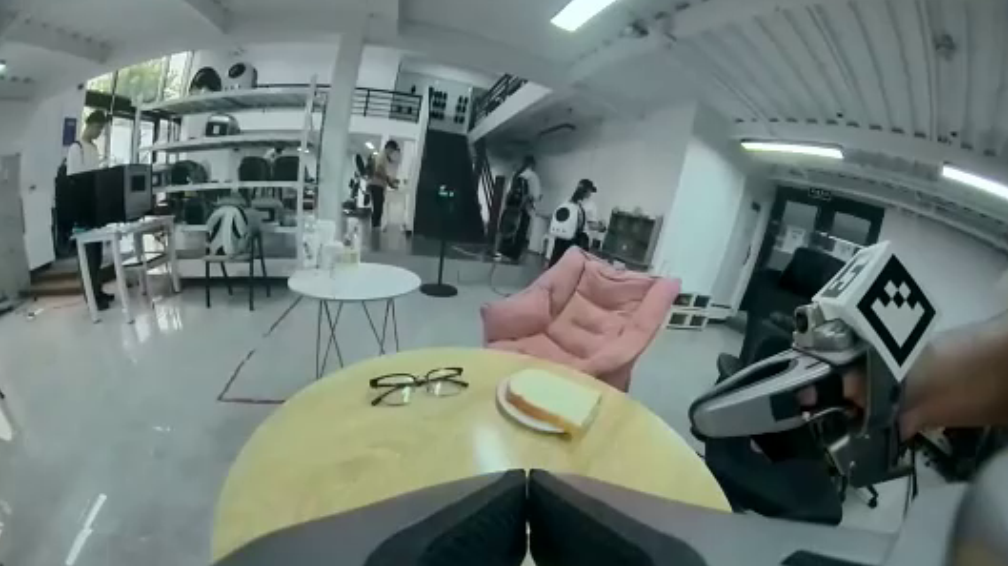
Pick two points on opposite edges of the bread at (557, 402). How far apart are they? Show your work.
Real size ≈ 13.1 cm
Opposite edges: (509, 384), (593, 415)
Apparent size = √((593 − 509)² + (415 − 384)²) = 90 px
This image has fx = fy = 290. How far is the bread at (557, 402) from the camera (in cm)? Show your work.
Distance from the camera = focal length × real size ÷ apparent size = 290 × 13.1 ÷ 90 = 42.2 cm
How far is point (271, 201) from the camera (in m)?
2.15
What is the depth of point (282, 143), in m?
2.04
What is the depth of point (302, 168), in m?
2.00
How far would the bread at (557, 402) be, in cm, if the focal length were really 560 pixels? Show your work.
Distance from the camera = focal length × real size ÷ apparent size = 560 × 13.1 ÷ 90 = 81.5 cm
